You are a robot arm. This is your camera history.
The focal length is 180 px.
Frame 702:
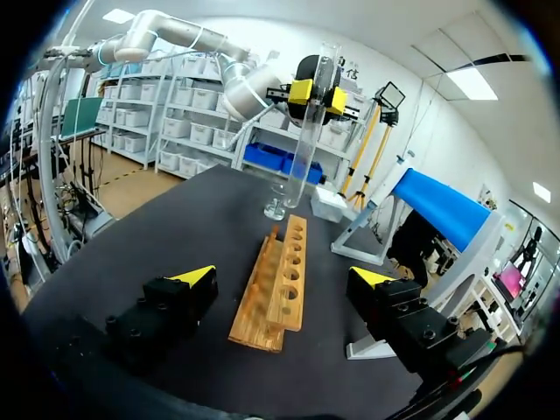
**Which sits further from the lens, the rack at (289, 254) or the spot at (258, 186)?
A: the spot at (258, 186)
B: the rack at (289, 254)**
A

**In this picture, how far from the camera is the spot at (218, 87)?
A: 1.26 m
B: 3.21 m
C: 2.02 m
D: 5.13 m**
C

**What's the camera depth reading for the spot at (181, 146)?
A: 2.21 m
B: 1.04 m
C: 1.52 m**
A

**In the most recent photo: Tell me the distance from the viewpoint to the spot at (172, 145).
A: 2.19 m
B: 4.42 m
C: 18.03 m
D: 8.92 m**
A

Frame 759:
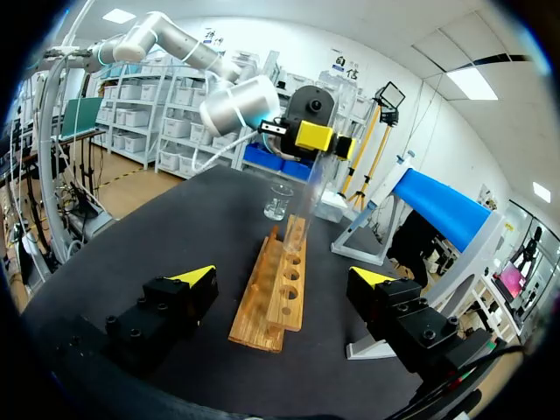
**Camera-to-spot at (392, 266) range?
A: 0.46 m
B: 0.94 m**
A

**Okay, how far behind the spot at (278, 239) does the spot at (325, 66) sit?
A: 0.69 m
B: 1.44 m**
B

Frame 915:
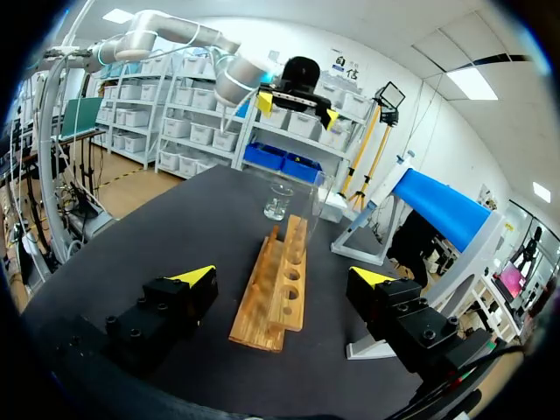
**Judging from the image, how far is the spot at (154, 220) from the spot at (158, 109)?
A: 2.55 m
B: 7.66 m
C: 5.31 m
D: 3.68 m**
A

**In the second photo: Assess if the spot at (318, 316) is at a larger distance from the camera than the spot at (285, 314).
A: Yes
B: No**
A

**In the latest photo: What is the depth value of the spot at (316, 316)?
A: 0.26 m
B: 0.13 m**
A

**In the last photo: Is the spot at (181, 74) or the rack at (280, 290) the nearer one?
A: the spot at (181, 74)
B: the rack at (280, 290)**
B

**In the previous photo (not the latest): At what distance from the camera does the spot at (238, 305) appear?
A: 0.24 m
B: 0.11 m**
A

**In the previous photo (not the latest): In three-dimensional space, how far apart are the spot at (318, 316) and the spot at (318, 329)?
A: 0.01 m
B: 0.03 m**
B

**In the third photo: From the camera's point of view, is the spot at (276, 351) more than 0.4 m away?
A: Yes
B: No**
B

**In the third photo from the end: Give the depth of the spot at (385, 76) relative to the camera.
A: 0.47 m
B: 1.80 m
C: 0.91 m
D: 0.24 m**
B

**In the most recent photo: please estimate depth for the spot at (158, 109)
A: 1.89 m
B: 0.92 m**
A

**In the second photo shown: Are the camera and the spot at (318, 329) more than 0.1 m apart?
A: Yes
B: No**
A

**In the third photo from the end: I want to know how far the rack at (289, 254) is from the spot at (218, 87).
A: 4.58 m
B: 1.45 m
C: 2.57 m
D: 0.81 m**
C

